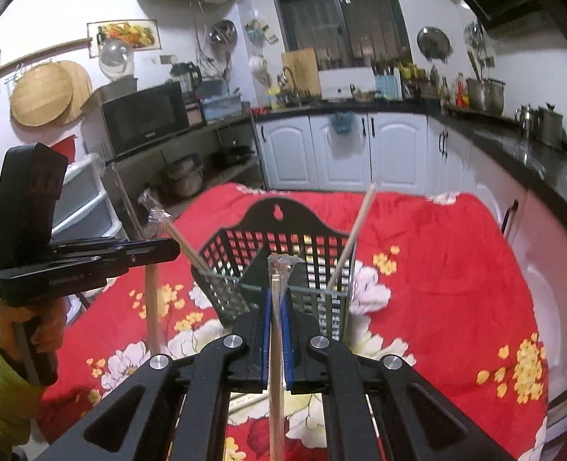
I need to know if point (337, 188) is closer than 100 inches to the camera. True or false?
True
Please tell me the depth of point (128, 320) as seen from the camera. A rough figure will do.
33 centimeters
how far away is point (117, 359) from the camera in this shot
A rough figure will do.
26 centimeters
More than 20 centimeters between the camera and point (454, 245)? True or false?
True
